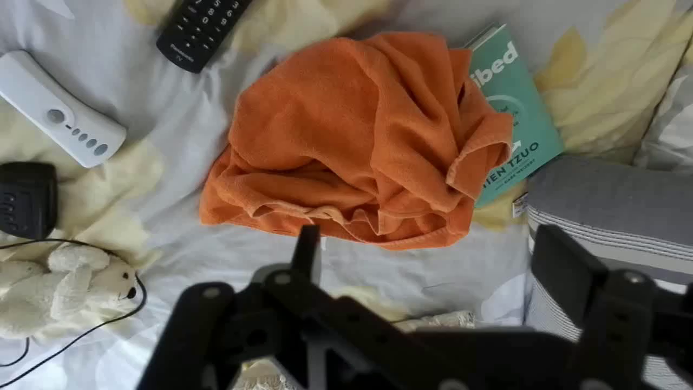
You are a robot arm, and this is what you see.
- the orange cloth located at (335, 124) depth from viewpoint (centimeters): 43.5
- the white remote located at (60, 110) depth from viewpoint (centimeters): 41.6
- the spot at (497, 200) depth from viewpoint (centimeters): 66.2
